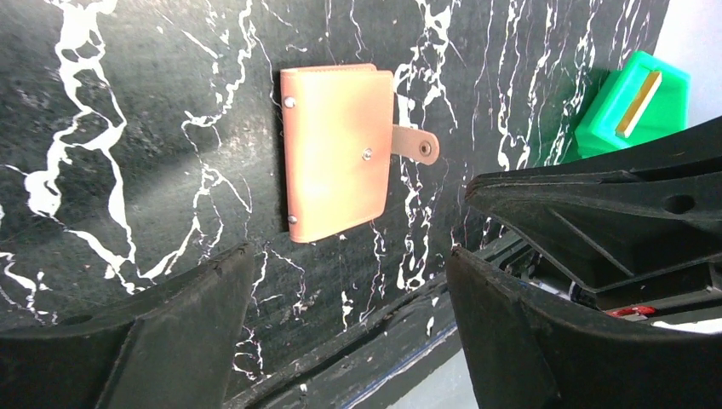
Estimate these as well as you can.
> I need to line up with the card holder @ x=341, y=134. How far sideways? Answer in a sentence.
Seen from the wrist camera, the card holder @ x=341, y=134 is offset from the fingertips by 0.5cm to the left.
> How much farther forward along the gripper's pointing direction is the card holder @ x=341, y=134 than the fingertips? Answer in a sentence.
The along-axis distance from the fingertips to the card holder @ x=341, y=134 works out to 9.6cm.
